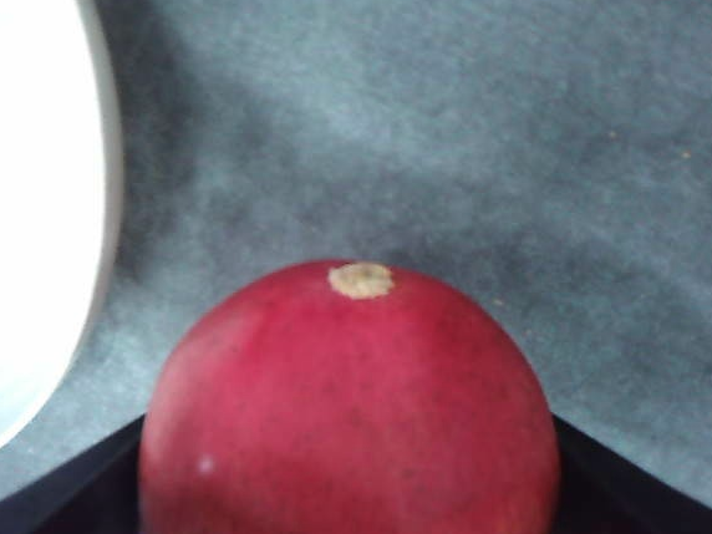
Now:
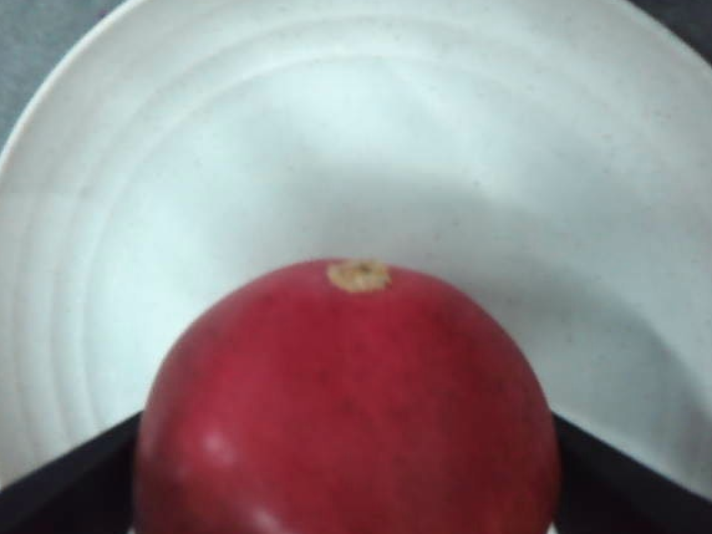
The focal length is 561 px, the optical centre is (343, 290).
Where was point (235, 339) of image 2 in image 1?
moved
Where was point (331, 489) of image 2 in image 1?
moved
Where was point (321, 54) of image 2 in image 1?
out of view
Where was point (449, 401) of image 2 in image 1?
moved
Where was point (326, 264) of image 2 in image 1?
moved
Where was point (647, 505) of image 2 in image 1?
on the gripper
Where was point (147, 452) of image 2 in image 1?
on the gripper
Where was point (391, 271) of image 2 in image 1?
moved
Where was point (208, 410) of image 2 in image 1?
moved
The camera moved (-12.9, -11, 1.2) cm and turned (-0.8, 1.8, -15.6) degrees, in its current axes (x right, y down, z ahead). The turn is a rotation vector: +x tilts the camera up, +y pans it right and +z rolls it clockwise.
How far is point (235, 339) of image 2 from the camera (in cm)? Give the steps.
Match in image 1: it moved, so can't triangulate
Depth by eye ~ 8.6 cm
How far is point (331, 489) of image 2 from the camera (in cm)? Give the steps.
Match in image 1: it moved, so can't triangulate
Depth by eye ~ 7.3 cm
